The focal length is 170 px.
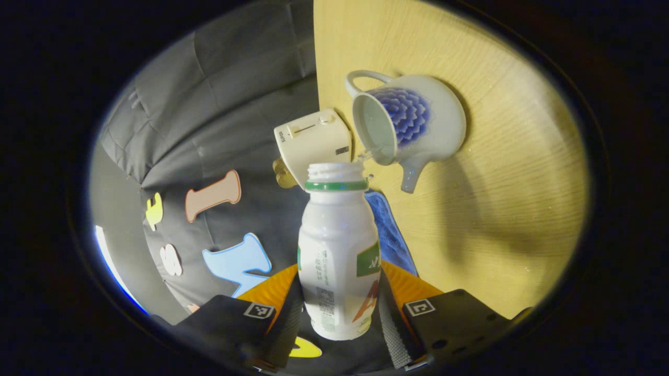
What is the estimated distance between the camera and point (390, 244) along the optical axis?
1.178ft

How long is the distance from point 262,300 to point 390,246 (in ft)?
1.147

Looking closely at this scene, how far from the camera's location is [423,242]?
260 millimetres

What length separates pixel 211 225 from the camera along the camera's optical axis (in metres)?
0.520

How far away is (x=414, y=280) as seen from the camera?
0.286 feet

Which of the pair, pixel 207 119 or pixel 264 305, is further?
pixel 207 119

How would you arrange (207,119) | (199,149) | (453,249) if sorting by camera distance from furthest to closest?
(199,149) > (207,119) > (453,249)

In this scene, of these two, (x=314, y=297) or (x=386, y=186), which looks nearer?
(x=314, y=297)

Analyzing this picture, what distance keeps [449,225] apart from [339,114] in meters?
0.348

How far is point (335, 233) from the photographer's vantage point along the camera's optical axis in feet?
0.282

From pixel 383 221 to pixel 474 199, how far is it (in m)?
0.249

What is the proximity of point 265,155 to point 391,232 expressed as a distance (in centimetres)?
53.7

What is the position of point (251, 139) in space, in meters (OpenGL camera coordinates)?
(-0.352, 0.245, -0.608)

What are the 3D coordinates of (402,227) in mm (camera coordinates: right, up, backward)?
(141, -89, -324)

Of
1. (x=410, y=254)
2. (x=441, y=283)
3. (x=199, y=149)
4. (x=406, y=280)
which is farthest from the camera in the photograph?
(x=199, y=149)

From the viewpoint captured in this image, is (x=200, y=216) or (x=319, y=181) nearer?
(x=319, y=181)

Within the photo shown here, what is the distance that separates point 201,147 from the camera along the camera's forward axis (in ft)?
1.937

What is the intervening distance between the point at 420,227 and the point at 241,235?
556 mm

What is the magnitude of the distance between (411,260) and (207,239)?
0.717m

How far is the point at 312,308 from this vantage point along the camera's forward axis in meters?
0.098

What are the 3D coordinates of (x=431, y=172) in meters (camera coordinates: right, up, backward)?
(0.121, 0.026, -0.183)

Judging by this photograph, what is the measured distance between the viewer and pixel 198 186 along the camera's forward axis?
0.571 meters

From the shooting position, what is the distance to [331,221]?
0.088 m
